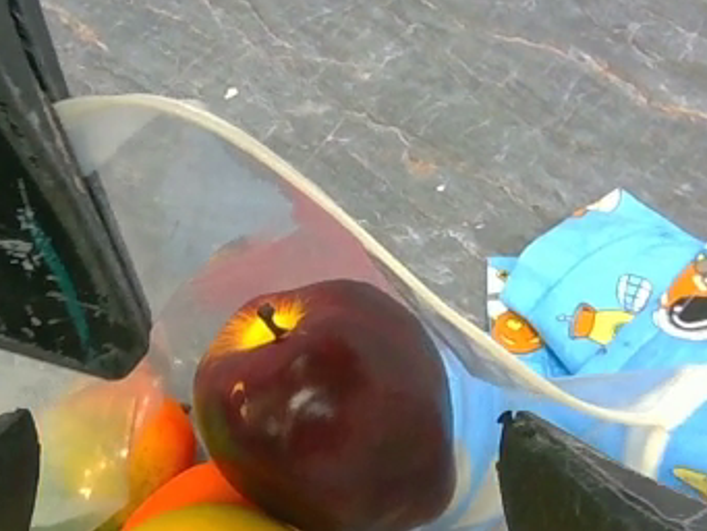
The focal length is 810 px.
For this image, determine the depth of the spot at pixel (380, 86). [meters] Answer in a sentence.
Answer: In this image, the depth of the spot at pixel (380, 86) is roughly 0.515 m.
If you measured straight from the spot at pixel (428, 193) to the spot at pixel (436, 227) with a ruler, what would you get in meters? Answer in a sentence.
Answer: The straight-line distance between the spot at pixel (428, 193) and the spot at pixel (436, 227) is 0.024 m.
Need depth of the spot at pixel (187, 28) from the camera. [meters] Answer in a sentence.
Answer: The image puts the spot at pixel (187, 28) at a depth of 0.539 m.
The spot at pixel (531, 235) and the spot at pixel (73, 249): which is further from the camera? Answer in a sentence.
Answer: Comparing the spot at pixel (73, 249) and the spot at pixel (531, 235), the more distant object is the spot at pixel (531, 235).
